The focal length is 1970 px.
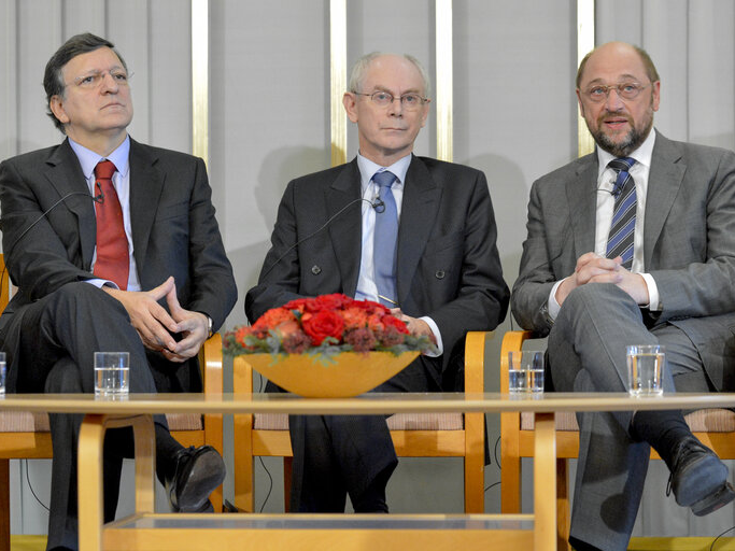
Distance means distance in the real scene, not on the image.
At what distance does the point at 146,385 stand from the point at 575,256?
159 centimetres

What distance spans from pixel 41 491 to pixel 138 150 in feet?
4.72

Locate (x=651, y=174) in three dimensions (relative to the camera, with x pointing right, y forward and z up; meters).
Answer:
(0.80, 5.59, 0.29)

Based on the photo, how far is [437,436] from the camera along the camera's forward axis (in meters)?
4.91

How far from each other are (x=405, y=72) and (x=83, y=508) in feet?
9.33

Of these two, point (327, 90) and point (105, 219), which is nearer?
point (105, 219)

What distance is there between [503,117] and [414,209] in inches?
38.4

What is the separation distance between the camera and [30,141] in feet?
22.8

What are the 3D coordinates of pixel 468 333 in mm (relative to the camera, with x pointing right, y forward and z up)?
(264, 5149, -150)

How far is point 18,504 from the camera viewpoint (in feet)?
22.4

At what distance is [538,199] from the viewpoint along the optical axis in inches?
233

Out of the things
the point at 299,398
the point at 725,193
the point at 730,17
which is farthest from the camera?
the point at 730,17

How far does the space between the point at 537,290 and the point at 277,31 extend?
6.36 feet

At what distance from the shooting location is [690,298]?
503cm

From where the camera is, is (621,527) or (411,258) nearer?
(621,527)

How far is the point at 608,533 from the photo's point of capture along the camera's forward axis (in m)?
4.12

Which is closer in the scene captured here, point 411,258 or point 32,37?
point 411,258

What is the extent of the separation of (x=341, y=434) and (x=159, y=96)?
2667 millimetres

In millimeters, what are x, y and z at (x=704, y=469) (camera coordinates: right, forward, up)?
(638, 3737, -368)

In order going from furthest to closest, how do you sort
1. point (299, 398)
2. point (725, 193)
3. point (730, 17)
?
point (730, 17) > point (725, 193) > point (299, 398)

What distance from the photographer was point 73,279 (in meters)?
5.32

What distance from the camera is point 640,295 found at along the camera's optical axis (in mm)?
5002

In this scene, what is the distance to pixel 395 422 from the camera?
193 inches
